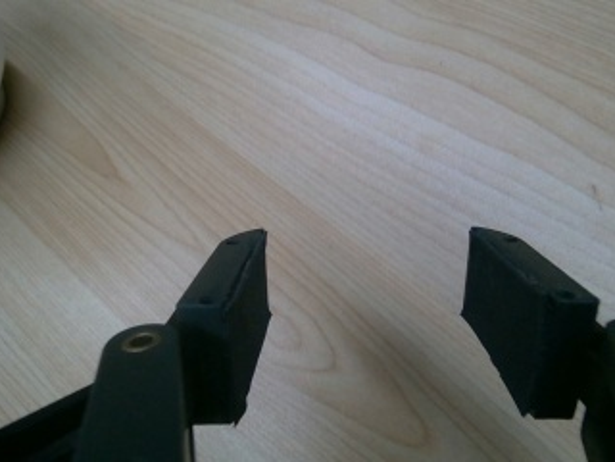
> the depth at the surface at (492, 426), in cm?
12.9 cm
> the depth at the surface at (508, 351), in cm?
7.9 cm
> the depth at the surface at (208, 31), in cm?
20.4 cm
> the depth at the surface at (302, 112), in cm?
18.0 cm
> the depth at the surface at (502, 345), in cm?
8.2 cm
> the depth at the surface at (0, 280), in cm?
18.0 cm
